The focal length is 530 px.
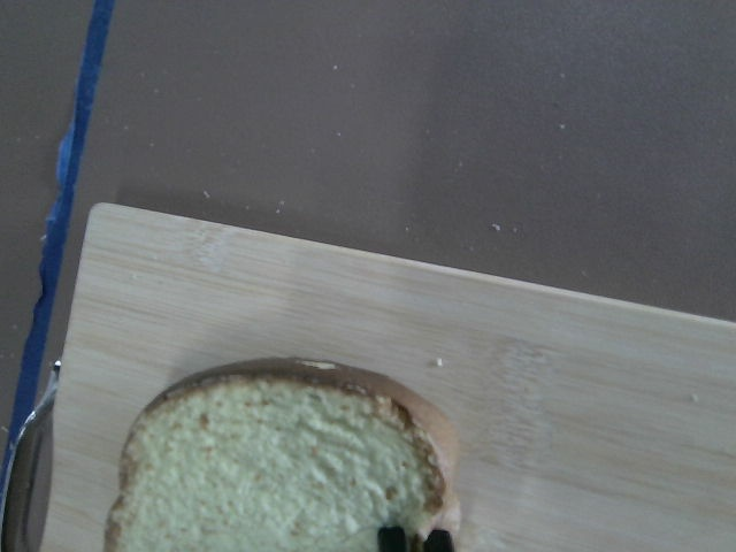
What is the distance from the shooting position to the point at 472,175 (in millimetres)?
180

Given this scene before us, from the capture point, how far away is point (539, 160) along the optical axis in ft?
0.574

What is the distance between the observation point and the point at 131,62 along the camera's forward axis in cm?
21.5

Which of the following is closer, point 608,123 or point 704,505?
point 704,505

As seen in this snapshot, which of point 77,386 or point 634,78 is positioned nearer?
point 634,78

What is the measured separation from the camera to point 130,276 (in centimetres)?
19.3

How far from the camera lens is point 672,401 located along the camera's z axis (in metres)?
0.151

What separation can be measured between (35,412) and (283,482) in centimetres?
11.9

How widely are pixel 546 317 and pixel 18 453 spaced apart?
8.20 inches

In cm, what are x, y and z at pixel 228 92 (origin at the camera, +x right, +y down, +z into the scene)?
(-5.4, -7.0, 20.4)

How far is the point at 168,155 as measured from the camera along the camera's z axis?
0.687 ft

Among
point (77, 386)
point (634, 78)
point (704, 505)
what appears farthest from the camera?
point (77, 386)

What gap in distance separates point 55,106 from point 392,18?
0.481 ft

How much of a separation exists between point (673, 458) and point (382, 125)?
0.138 meters

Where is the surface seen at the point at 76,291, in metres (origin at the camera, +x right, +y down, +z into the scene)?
(-0.109, 0.007, 0.198)

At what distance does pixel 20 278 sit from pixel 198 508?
137 millimetres

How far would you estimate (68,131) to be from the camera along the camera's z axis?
0.222m

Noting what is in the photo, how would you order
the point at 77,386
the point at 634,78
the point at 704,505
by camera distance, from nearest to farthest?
1. the point at 704,505
2. the point at 634,78
3. the point at 77,386

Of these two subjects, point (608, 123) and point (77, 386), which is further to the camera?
point (77, 386)

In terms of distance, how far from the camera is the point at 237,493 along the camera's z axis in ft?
0.511

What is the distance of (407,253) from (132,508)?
119 millimetres

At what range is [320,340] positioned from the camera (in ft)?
0.576

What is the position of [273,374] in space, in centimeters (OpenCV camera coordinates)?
(-2.8, 3.0, 15.7)
